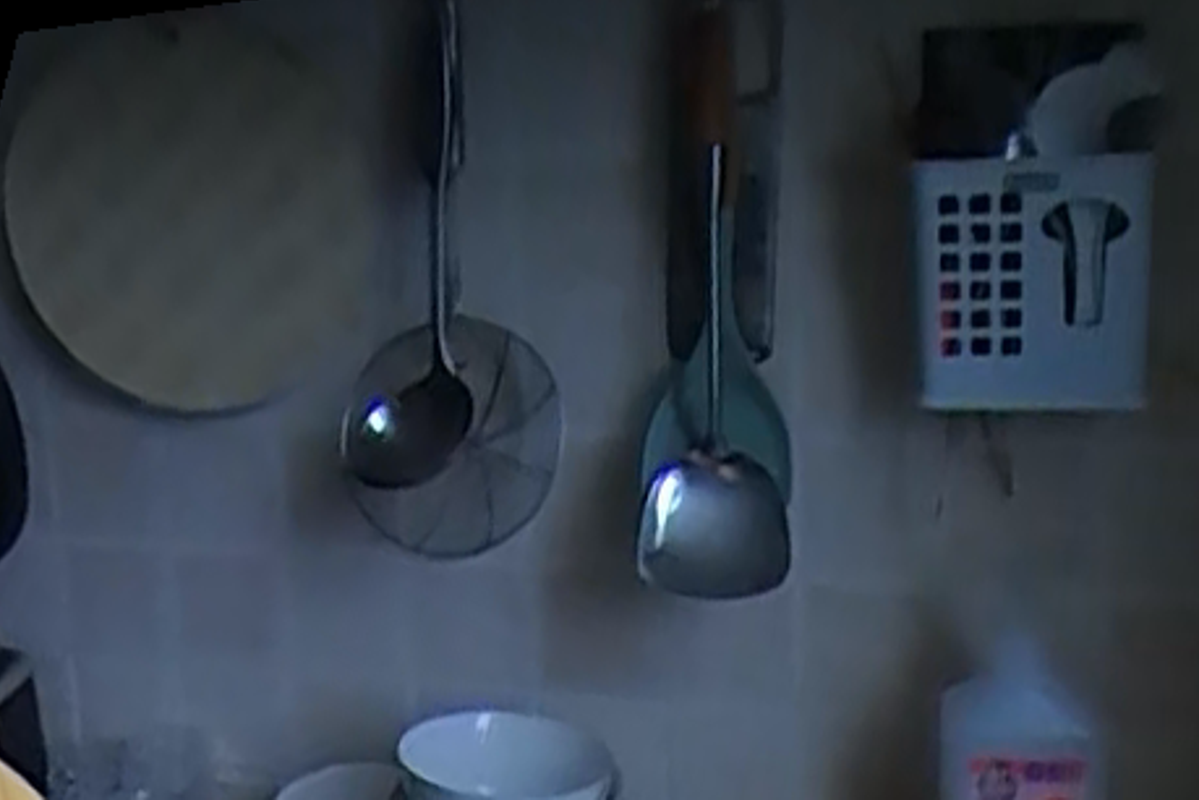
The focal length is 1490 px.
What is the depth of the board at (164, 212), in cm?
106.7
